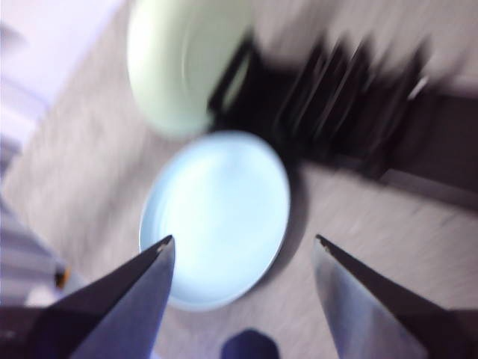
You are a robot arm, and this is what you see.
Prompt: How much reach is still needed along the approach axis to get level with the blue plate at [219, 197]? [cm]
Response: I'd say 26 centimetres.

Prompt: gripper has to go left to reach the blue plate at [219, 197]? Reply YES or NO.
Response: YES

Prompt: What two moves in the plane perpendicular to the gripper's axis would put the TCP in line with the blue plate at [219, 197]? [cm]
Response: The gripper should go 3 centimetres left and 10 centimetres down.

